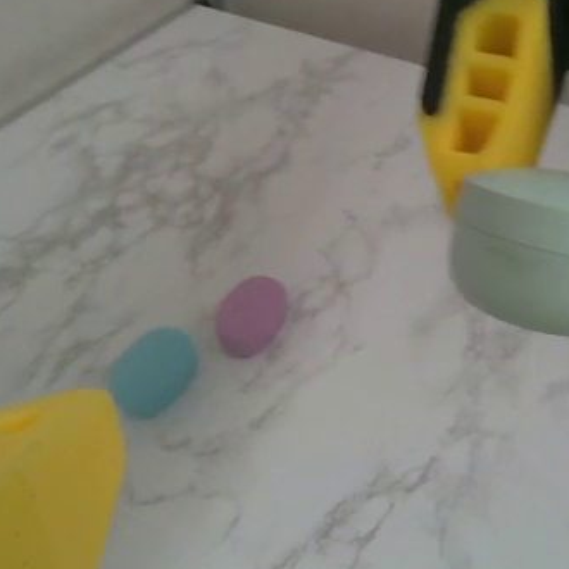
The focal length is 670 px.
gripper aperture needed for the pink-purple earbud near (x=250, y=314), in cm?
6.0 centimeters wide.
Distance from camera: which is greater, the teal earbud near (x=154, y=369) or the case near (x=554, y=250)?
the teal earbud
